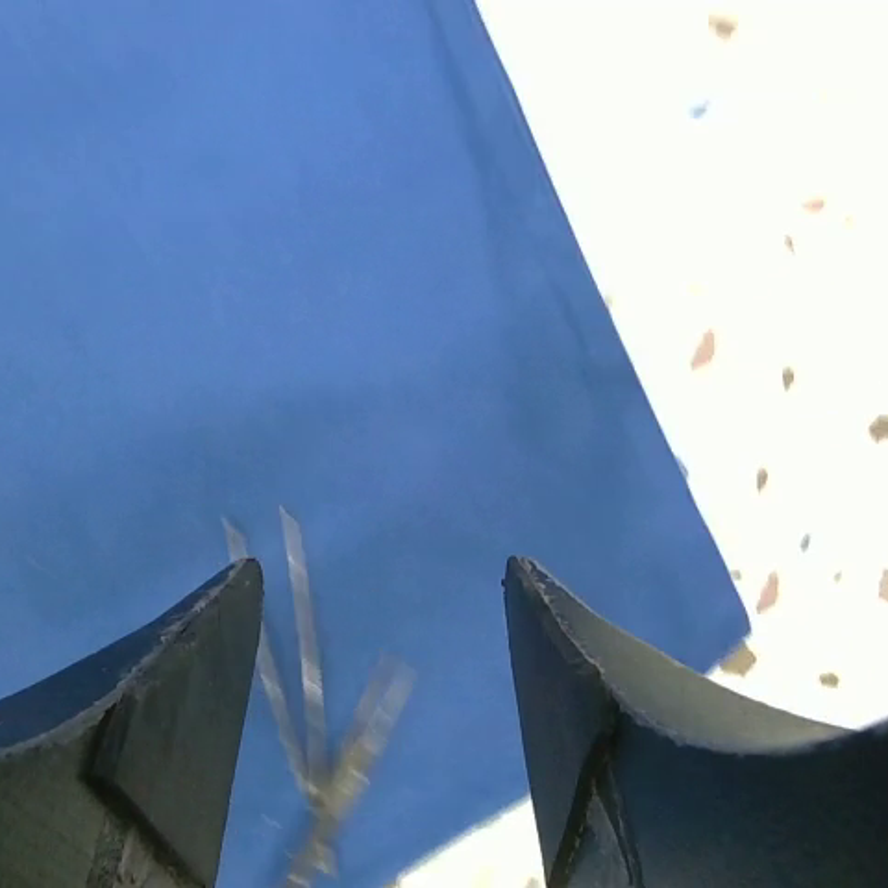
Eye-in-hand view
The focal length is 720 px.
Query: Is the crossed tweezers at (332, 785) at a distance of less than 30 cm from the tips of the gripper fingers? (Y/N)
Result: Y
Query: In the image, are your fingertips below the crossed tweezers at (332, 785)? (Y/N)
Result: N
